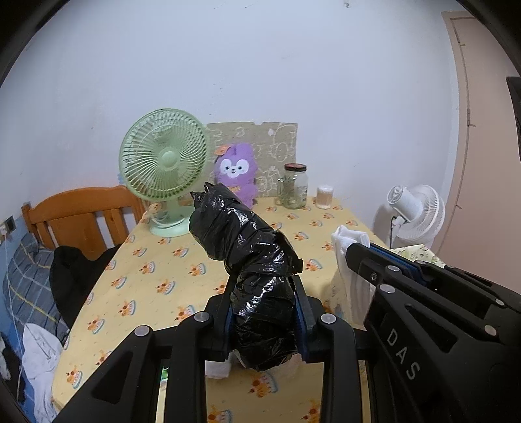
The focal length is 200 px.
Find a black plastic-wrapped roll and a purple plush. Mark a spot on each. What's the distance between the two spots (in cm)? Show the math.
Black plastic-wrapped roll: at (256, 253), depth ≈ 8.9 cm
Purple plush: at (236, 168), depth ≈ 59.4 cm
Difference across the image ≈ 20.9 cm
Depth difference = 59.4 - 8.9 = 50.5 cm
Straight-line distance = √(difference across the image² + depth difference²) = √(20.9² + 50.5²) = 54.7 cm
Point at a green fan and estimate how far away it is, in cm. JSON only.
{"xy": [163, 152], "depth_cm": 35.8}
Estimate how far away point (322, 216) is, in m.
0.603
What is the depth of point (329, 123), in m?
0.637
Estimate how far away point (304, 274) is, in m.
0.373
